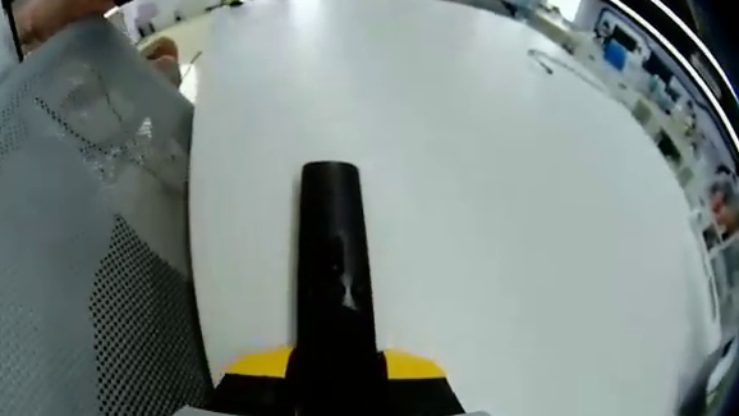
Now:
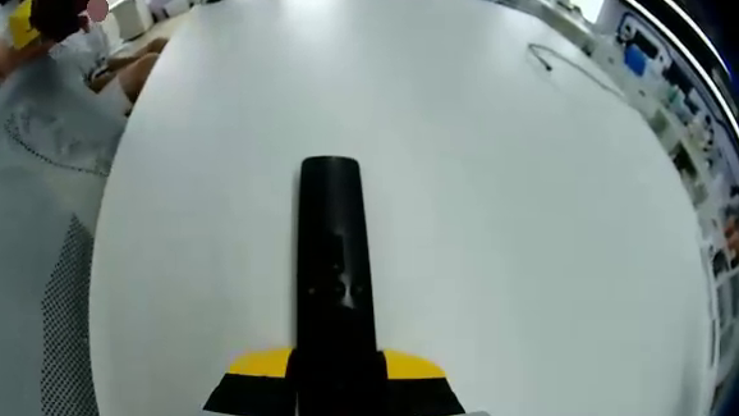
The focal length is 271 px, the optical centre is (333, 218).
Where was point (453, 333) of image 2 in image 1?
[549, 260]
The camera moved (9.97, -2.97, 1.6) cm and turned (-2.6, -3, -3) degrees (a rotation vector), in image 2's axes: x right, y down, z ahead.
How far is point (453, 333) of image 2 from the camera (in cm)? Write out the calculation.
In image 1: (549, 260)
Lens distortion: too large to triangulate
Estimated depth: about 12.6 cm
